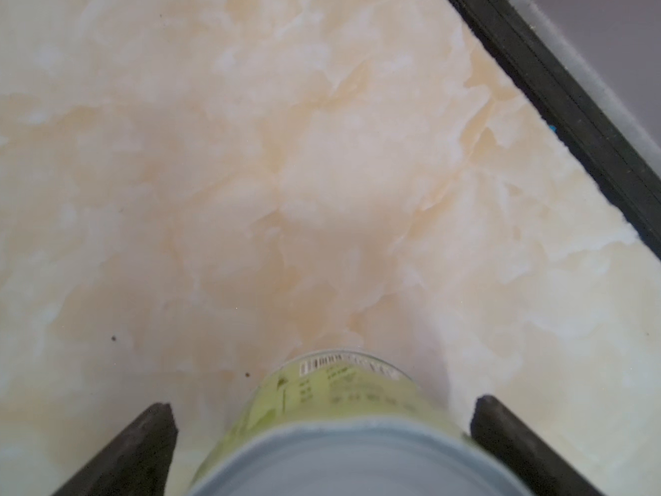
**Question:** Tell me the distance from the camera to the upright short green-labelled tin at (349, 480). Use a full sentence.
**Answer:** From the viewpoint of this photo, the upright short green-labelled tin at (349, 480) is 5.2 centimeters away.

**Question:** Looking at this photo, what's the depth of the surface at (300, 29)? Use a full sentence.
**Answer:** The surface at (300, 29) lies at roughly 12.5 centimeters from the camera.

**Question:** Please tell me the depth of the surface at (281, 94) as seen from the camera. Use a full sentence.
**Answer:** Seen from the camera, the surface at (281, 94) lies at a depth of 12.2 centimeters.

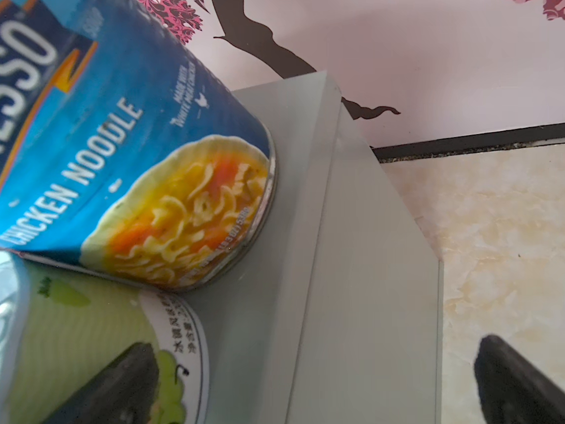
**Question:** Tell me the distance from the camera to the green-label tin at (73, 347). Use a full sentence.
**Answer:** From the viewpoint of this photo, the green-label tin at (73, 347) is 9.6 centimeters away.

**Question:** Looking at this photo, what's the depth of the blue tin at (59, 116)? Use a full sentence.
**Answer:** The blue tin at (59, 116) lies at roughly 7.9 centimeters from the camera.

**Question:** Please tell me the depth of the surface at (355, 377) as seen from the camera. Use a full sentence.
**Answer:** Seen from the camera, the surface at (355, 377) lies at a depth of 18.1 centimeters.

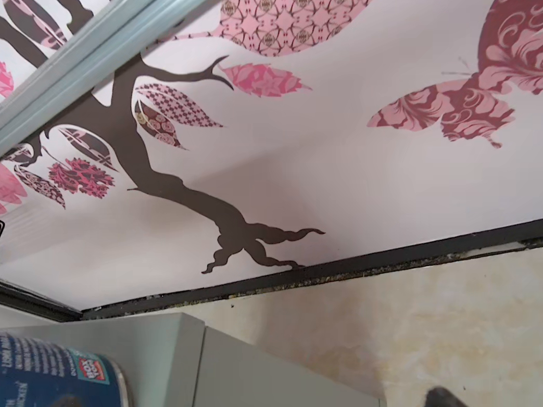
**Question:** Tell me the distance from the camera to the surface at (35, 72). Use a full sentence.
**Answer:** From the viewpoint of this photo, the surface at (35, 72) is 29.3 centimeters away.

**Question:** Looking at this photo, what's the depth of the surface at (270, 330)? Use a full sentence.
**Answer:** The surface at (270, 330) lies at roughly 54.4 centimeters from the camera.

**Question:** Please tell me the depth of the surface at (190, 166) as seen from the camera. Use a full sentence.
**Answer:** Seen from the camera, the surface at (190, 166) lies at a depth of 43.0 centimeters.

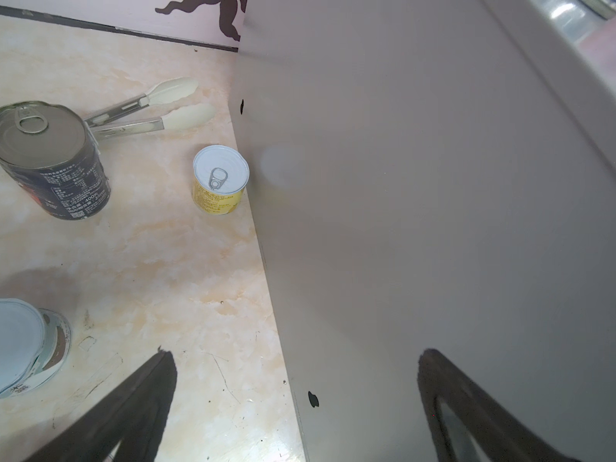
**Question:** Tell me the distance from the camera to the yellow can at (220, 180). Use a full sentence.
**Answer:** From the viewpoint of this photo, the yellow can at (220, 180) is 33.8 centimeters away.

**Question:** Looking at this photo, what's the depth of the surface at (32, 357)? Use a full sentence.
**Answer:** The surface at (32, 357) lies at roughly 20.6 centimeters from the camera.

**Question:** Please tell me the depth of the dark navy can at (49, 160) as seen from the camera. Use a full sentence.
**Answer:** Seen from the camera, the dark navy can at (49, 160) lies at a depth of 22.4 centimeters.

